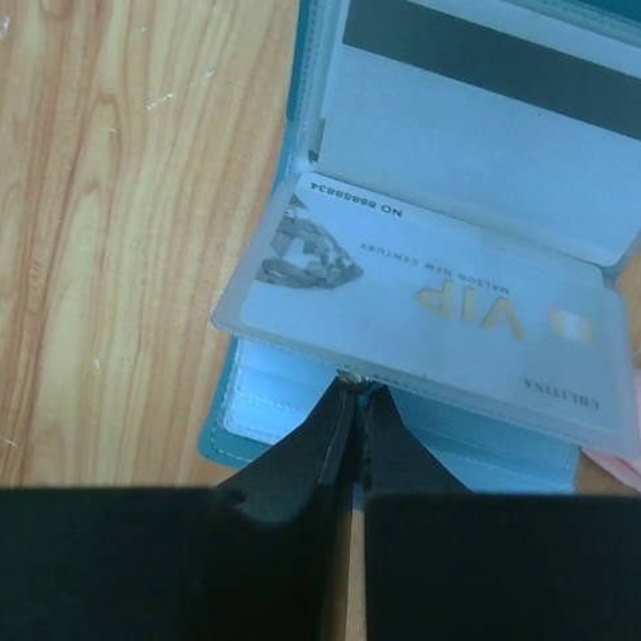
Input: What's the real length of the pale grey-white credit card at column 457, row 313, longest dimension?
Output: 0.091 metres
Input: In this picture, how far from the camera is the pale grey-white credit card at column 457, row 313?
Output: 0.131 metres
